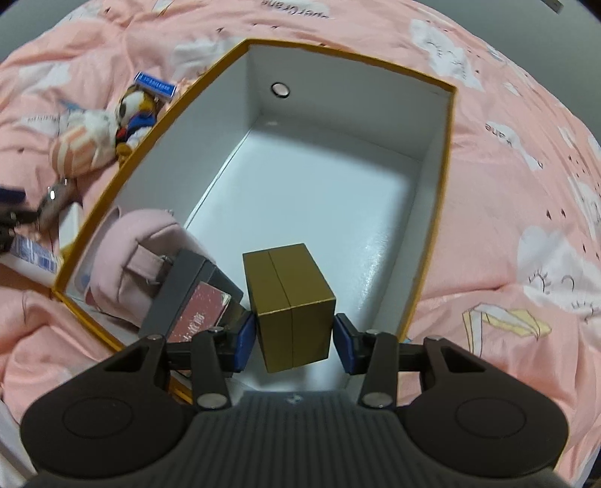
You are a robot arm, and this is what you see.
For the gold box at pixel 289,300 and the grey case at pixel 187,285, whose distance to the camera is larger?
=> Between the gold box at pixel 289,300 and the grey case at pixel 187,285, the object deeper in the scene is the grey case.
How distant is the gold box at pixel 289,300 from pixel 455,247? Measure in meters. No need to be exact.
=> The distance from pixel 455,247 to the gold box at pixel 289,300 is 0.20 m.
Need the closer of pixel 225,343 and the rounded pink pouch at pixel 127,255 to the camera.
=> Out of pixel 225,343 and the rounded pink pouch at pixel 127,255, closest to the camera is pixel 225,343.
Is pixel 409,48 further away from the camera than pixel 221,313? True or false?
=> True.
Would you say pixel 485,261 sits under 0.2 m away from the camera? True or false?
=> False.
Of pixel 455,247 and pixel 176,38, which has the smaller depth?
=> In this photo, of pixel 455,247 and pixel 176,38, the one closer to the camera is pixel 455,247.
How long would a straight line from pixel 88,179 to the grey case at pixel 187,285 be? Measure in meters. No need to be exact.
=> A string stretched from pixel 88,179 to the grey case at pixel 187,285 would measure 0.23 m.
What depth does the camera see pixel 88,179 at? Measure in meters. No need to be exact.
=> The camera sees pixel 88,179 at a depth of 0.27 m.
